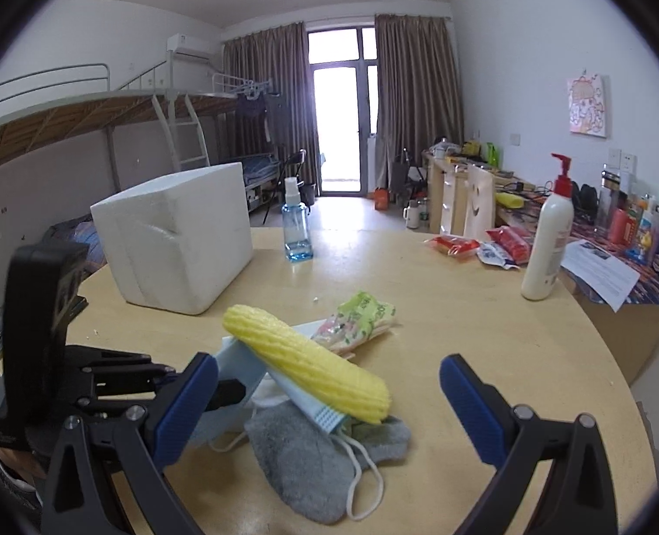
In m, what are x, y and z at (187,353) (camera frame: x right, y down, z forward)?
(-0.148, 0.088, 0.239)

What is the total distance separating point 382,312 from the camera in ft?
0.822

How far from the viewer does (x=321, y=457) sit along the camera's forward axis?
134mm

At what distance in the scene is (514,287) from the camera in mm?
315

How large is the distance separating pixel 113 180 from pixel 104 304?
2.490m

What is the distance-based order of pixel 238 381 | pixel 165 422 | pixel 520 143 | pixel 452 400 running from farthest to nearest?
pixel 520 143 > pixel 238 381 > pixel 452 400 > pixel 165 422

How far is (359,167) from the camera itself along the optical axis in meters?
3.515

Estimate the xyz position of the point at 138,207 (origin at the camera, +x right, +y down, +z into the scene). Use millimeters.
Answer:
(-207, -68, 231)

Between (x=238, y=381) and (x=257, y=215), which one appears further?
(x=257, y=215)

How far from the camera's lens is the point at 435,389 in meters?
0.194

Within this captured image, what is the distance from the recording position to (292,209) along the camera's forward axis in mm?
381

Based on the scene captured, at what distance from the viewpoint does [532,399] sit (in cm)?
16.2

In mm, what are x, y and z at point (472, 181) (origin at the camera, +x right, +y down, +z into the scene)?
(549, -336, 889)

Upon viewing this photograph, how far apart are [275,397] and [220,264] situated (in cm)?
20.8

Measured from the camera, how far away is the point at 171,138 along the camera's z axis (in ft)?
4.673

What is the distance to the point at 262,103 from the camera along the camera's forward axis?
2.491 meters

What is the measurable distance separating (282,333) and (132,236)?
0.812 ft

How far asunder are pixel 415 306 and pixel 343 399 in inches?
7.74

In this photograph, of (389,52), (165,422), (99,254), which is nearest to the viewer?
(165,422)

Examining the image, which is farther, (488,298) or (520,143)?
(520,143)

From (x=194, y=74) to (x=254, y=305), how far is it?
3881mm

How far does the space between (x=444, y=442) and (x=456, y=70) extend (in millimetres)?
3812

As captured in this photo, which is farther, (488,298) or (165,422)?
(488,298)
